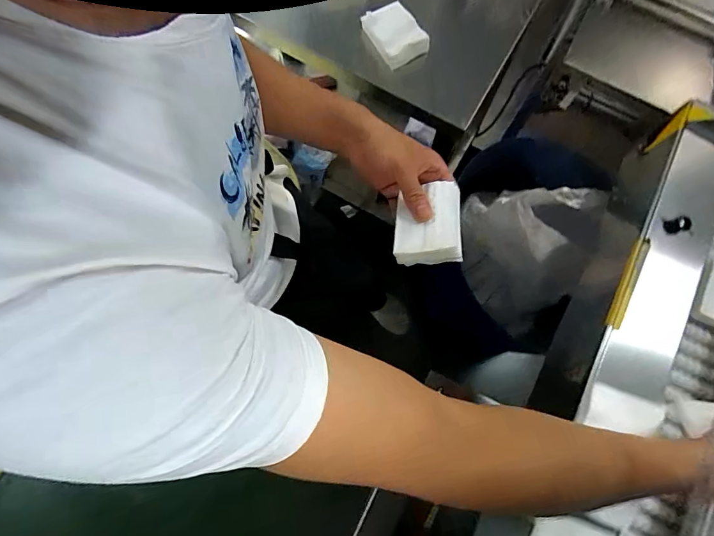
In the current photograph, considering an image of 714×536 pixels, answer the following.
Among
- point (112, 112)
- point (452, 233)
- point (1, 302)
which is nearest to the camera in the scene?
point (1, 302)

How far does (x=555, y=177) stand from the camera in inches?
44.46

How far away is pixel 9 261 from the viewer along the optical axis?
134 mm

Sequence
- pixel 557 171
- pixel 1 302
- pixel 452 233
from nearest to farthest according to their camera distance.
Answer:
pixel 1 302
pixel 452 233
pixel 557 171

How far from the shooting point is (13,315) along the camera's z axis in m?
0.13

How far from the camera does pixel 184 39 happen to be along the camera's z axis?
0.22 m

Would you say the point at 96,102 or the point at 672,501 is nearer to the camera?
the point at 96,102

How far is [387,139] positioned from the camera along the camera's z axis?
1.444ft

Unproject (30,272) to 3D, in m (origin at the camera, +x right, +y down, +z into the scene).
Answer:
(-0.110, 0.002, 0.137)

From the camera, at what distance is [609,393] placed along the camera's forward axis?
476mm

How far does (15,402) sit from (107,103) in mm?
125

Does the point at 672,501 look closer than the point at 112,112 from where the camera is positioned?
No

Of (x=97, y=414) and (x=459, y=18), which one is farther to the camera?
(x=459, y=18)

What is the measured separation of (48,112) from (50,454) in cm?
13.3

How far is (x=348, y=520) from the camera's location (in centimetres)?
120.3

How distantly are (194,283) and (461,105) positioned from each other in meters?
0.75

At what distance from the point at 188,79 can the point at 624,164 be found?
776 millimetres

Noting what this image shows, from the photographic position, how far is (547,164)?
1142 mm

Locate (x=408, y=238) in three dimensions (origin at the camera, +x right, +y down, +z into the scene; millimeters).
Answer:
(60, -33, 434)

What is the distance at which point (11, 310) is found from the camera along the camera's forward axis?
13.3 centimetres

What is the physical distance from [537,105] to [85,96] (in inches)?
47.21

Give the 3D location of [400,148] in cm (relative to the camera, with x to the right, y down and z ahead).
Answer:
(5.1, -13.6, 44.0)

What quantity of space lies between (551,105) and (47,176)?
1200 millimetres
